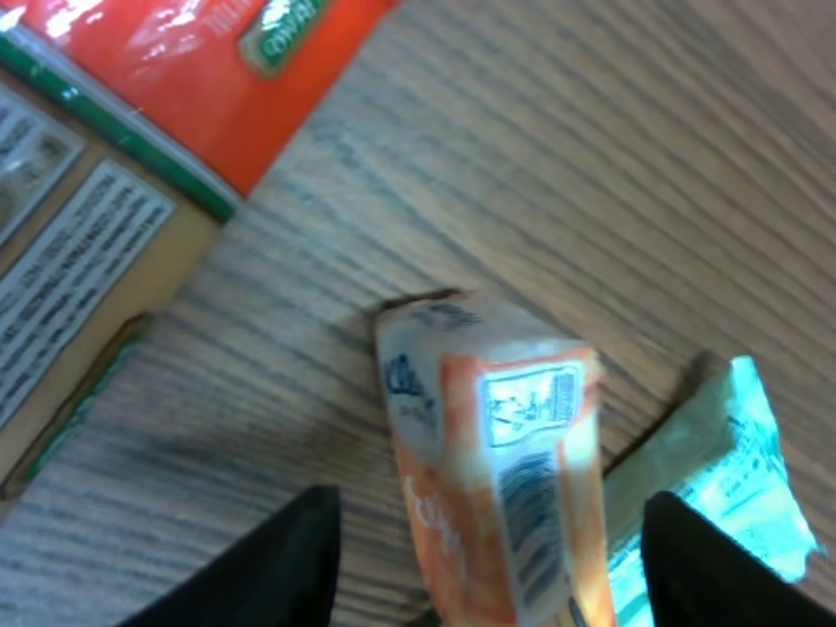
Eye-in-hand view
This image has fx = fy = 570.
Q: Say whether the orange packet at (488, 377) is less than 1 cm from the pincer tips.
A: nope
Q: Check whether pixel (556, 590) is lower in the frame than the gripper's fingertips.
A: yep
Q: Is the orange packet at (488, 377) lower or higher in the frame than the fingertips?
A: higher
